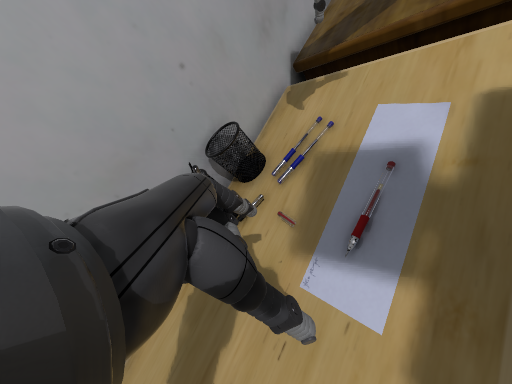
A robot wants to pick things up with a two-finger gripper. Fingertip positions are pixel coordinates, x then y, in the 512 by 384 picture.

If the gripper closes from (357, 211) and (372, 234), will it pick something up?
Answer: No

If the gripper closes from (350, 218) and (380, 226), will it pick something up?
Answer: Yes

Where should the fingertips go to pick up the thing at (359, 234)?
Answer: [[350, 217], [378, 226]]

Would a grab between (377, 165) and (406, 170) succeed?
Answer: Yes

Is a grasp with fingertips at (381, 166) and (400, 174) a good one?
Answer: Yes

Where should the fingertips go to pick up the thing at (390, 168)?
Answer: [[377, 168], [403, 172]]

